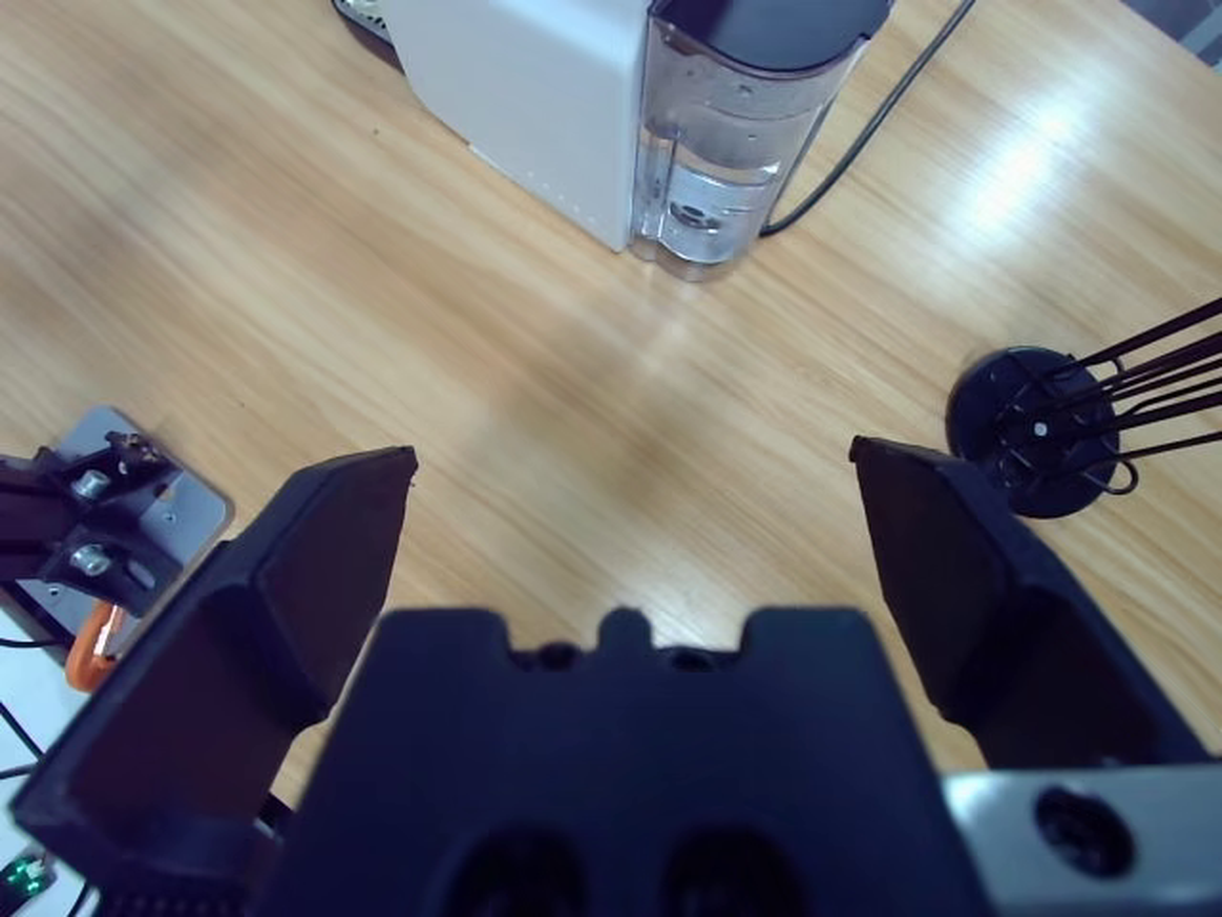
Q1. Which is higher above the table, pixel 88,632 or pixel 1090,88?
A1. pixel 88,632

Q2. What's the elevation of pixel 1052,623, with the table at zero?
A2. 10.9 in

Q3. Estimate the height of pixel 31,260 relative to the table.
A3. 0.0 in

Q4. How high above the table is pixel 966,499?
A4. 10.4 in

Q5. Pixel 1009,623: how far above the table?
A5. 10.7 in

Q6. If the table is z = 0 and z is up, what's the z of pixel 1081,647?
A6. 11.1 in

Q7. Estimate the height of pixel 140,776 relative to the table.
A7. 11.1 in

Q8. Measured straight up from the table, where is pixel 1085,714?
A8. 11.1 in

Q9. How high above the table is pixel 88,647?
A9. 0.8 in

